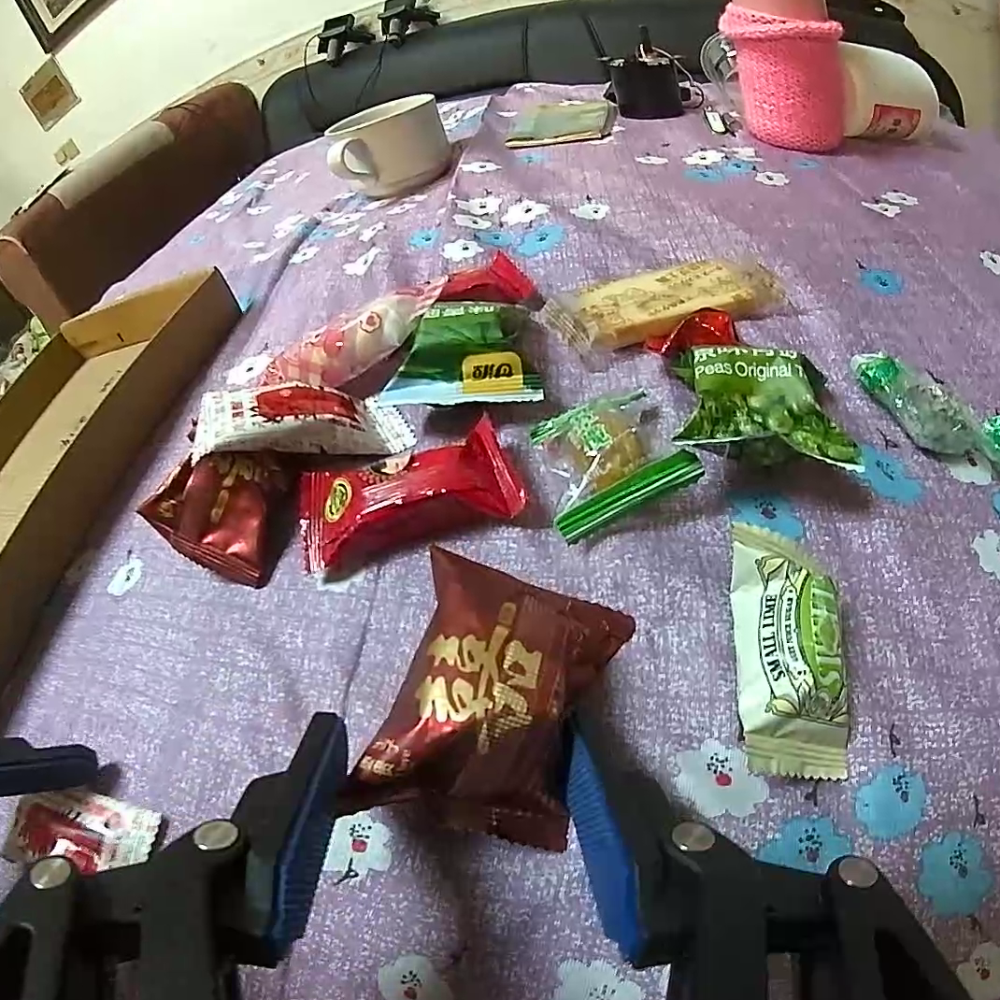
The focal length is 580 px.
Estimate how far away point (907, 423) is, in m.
0.131
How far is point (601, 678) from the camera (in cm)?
13.0
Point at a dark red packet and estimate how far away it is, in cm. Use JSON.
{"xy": [493, 689], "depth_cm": 10.8}
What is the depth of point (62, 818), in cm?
15.1
